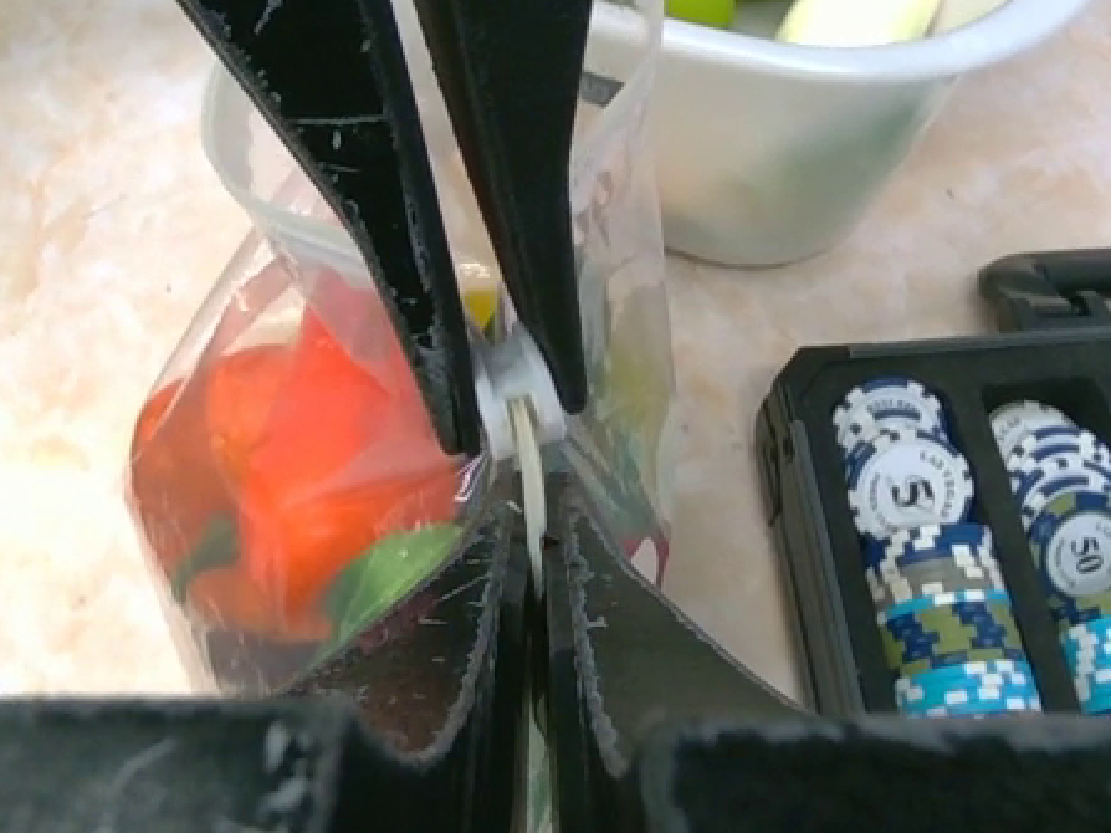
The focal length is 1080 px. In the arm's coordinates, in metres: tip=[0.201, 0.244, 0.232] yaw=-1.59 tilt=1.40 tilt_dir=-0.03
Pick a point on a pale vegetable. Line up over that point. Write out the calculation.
Pale vegetable: at (866, 3)
Spot straight below the gripper: (541, 496)
Gap right in the picture ≈ 0.135 m
Gap up in the picture ≈ 0.280 m
Picture right, in the arm's axes = (cos(yaw), sin(yaw)) = (cos(-1.59), sin(-1.59)) = (-0.019, -1.000)
Picture up, in the arm's axes = (-sin(yaw), cos(yaw)) = (1.000, -0.019)
Move = gap right * picture right + gap up * picture up = 0.135 * (-0.019, -1.000) + 0.280 * (1.000, -0.019) = (0.277, -0.140) m
New position = tip + move = (0.201, 0.244) + (0.277, -0.140) = (0.478, 0.104) m
Length of the move = sqrt(0.277^2 + (-0.140)^2) = 0.310 m
Lined up before the move (within 0.02 m)? 0.310 >= 0.02, so no
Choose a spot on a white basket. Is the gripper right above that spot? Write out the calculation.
White basket: at (784, 123)
Spot straight below the gripper: (541, 496)
Gap right in the picture ≈ 0.077 m
Gap up in the picture ≈ 0.165 m
Picture right, in the arm's axes = (cos(yaw), sin(yaw)) = (cos(-1.59), sin(-1.59)) = (-0.019, -1.000)
Picture up, in the arm's axes = (-sin(yaw), cos(yaw)) = (1.000, -0.019)
Move = gap right * picture right + gap up * picture up = 0.077 * (-0.019, -1.000) + 0.165 * (1.000, -0.019) = (0.164, -0.080) m
New position = tip + move = (0.201, 0.244) + (0.164, -0.080) = (0.365, 0.164) m
Length of the move = sqrt(0.164^2 + (-0.080)^2) = 0.182 m
Lined up (within 0.02 m)? 0.182 >= 0.02, so no
